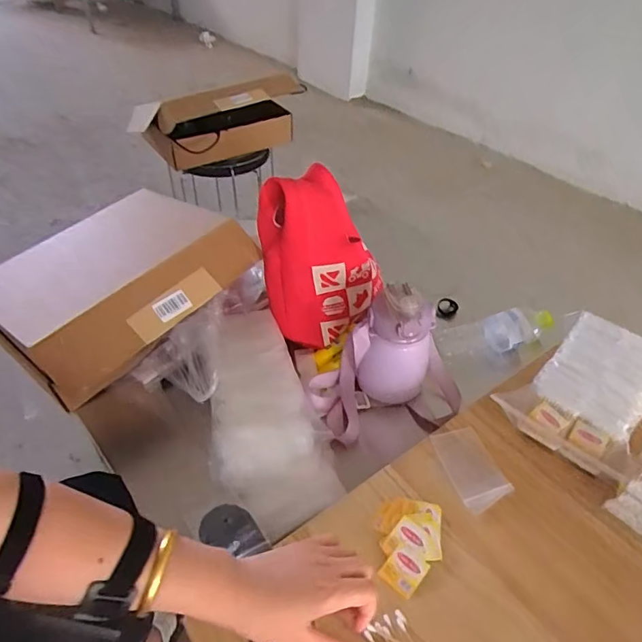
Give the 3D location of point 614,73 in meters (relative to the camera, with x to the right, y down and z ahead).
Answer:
(1.084, -0.913, 1.814)

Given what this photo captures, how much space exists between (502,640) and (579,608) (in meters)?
0.09

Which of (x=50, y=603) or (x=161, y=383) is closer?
(x=50, y=603)

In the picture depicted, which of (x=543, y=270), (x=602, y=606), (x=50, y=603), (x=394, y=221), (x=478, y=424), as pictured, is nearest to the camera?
(x=50, y=603)

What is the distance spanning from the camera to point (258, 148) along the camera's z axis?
1.31 m

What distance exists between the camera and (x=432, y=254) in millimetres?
1210

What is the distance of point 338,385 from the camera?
0.77 meters

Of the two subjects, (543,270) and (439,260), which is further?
(543,270)

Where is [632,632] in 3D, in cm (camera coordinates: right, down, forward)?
(31.3, 31.2, 49.2)

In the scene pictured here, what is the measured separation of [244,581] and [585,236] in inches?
78.14

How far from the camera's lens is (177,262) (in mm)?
724

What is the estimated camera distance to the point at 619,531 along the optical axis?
56.6 centimetres

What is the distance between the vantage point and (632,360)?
669mm

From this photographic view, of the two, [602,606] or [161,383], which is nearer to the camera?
[602,606]

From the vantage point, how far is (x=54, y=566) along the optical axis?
0.35 metres

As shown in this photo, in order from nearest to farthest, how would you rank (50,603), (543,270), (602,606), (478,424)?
(50,603), (602,606), (478,424), (543,270)

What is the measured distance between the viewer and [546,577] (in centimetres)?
53.1

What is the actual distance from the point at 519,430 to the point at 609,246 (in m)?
1.59

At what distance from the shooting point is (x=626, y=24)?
1678mm

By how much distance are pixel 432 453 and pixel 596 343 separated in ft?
0.96

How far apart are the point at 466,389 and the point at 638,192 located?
5.776 feet

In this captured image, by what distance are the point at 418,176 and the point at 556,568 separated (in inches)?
67.39

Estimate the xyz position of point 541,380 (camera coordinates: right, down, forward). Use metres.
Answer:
(0.285, 0.077, 0.636)
